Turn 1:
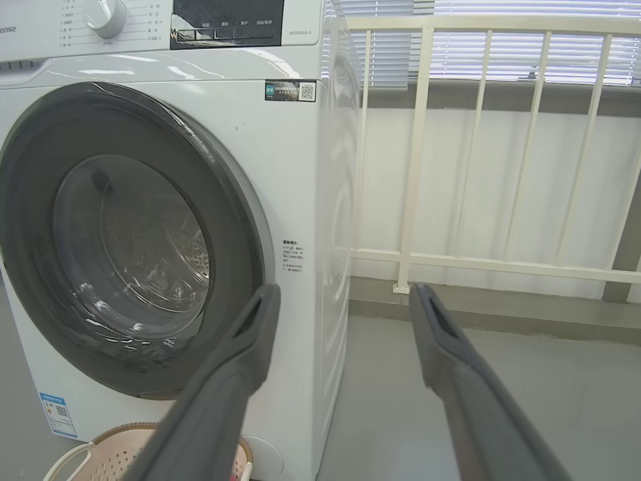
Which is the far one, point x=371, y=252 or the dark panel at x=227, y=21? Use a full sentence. As for point x=371, y=252 and the dark panel at x=227, y=21, the farther away is point x=371, y=252.
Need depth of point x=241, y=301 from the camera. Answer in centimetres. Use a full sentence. Seen from the camera, point x=241, y=301 lies at a depth of 43.8 centimeters.
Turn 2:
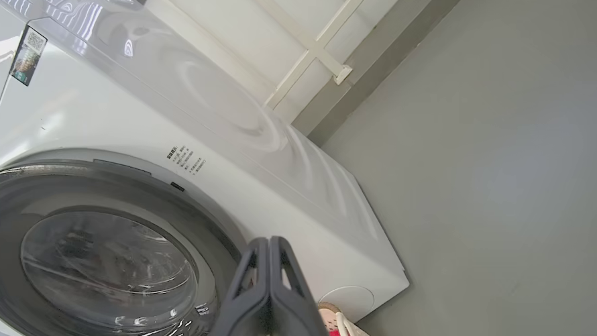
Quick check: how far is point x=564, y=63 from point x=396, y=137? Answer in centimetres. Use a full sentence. Point x=564, y=63 and point x=396, y=137 are 36.0 centimeters apart.
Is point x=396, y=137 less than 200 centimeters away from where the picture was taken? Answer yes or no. yes
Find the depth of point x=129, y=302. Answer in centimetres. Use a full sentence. Measured from the camera, point x=129, y=302 is 57.7 centimeters away.
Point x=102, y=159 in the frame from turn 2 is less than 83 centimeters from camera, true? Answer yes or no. yes
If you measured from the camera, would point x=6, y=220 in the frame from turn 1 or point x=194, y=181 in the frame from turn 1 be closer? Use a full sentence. Out of point x=6, y=220 in the frame from turn 1 and point x=194, y=181 in the frame from turn 1, closest to the camera is point x=194, y=181 in the frame from turn 1.
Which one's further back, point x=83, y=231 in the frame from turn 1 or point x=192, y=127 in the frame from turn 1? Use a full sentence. Of point x=83, y=231 in the frame from turn 1 and point x=192, y=127 in the frame from turn 1, the one sitting further away is point x=83, y=231 in the frame from turn 1.
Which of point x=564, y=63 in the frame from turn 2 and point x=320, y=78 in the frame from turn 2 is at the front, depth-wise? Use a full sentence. Out of point x=564, y=63 in the frame from turn 2 and point x=320, y=78 in the frame from turn 2, closest to the camera is point x=564, y=63 in the frame from turn 2.
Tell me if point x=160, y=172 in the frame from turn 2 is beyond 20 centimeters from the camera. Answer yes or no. yes
